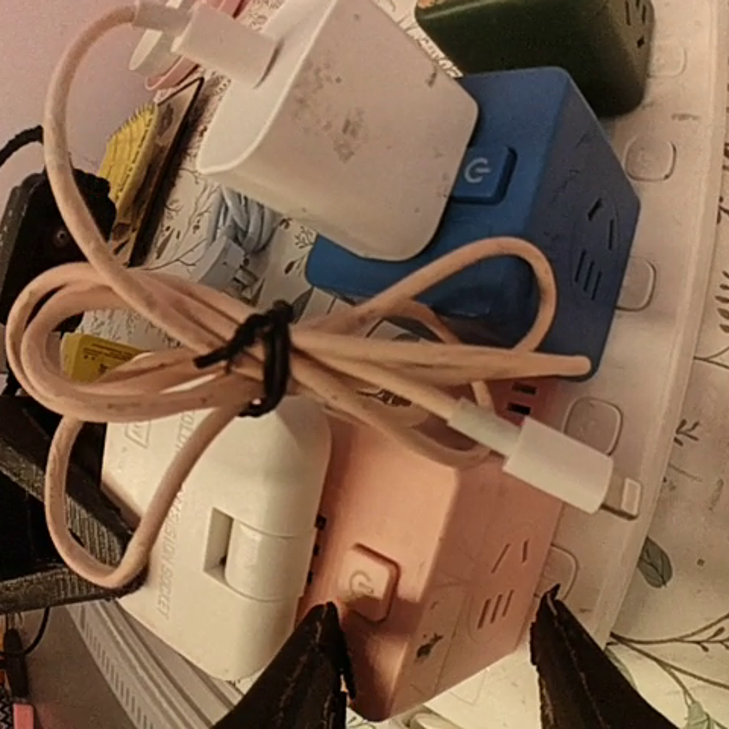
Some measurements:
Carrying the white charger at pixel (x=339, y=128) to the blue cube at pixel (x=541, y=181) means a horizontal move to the right in the frame.
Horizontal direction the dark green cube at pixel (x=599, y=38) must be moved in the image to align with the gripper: left.
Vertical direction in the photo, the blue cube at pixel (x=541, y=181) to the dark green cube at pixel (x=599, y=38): up.
